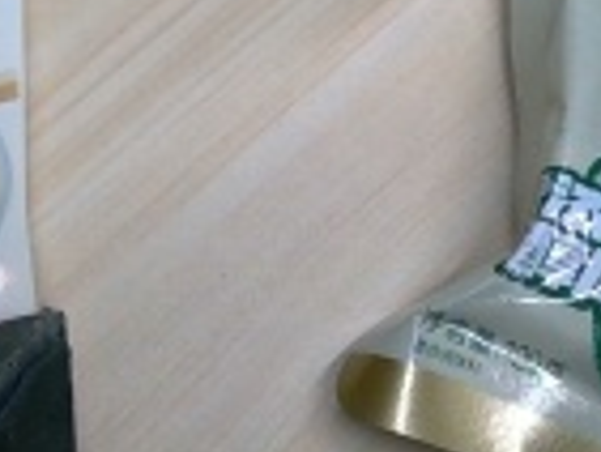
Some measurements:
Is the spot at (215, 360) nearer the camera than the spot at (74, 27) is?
Yes

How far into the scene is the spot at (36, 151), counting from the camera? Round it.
0.18 meters

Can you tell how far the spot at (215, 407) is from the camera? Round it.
0.15 meters

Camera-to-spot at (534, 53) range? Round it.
0.18 meters

